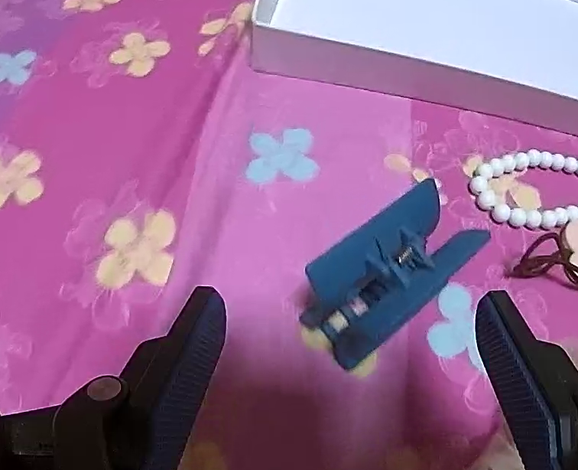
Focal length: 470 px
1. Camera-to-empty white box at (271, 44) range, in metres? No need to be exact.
0.24 m
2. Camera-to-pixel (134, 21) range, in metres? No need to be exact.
0.28 m
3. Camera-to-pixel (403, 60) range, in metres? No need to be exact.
0.23 m
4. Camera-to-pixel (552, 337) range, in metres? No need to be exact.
0.19 m
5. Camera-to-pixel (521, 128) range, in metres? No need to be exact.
0.26 m
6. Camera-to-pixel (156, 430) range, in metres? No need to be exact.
0.07 m
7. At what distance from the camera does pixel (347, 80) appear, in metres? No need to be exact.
0.25 m
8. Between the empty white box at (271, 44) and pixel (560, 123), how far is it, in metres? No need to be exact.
0.18 m
